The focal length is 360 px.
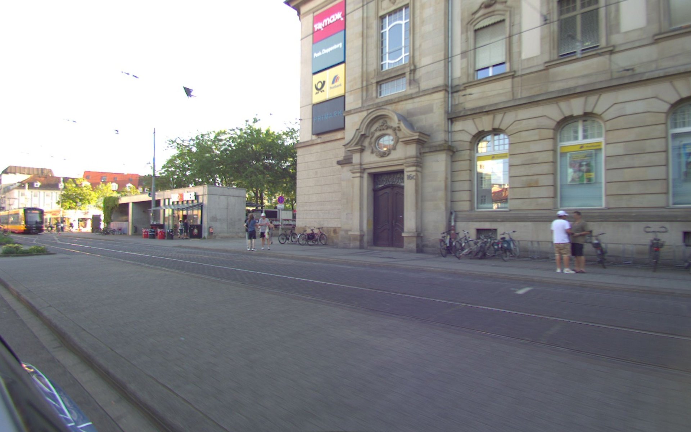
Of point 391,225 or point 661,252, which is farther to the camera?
point 391,225

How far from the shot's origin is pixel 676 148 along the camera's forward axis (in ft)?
40.3

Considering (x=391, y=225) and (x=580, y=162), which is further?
(x=391, y=225)

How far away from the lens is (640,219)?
12.2 metres

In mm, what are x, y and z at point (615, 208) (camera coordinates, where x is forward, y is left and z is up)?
(12895, -9900, 222)

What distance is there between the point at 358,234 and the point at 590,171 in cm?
1045

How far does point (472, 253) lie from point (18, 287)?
1381 cm

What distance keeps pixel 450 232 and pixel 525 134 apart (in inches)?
201

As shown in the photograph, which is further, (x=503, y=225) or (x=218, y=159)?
(x=218, y=159)

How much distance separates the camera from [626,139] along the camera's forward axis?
12.7 m

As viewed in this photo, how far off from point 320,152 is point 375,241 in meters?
7.90

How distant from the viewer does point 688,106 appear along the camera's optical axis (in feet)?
39.9

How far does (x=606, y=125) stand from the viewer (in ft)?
43.9

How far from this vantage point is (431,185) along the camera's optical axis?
55.6 ft

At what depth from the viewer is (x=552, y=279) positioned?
8.62 meters

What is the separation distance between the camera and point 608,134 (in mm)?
13092

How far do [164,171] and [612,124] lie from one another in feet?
168

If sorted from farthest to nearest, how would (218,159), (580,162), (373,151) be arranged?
(218,159) > (373,151) > (580,162)

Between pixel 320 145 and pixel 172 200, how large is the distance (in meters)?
19.9

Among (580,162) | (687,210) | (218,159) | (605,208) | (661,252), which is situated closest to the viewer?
(661,252)

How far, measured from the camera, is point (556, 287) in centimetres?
821

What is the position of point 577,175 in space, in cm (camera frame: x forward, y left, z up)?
(1415, -935, 151)

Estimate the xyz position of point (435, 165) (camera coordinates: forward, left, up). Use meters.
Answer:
(16.86, -4.48, 2.24)
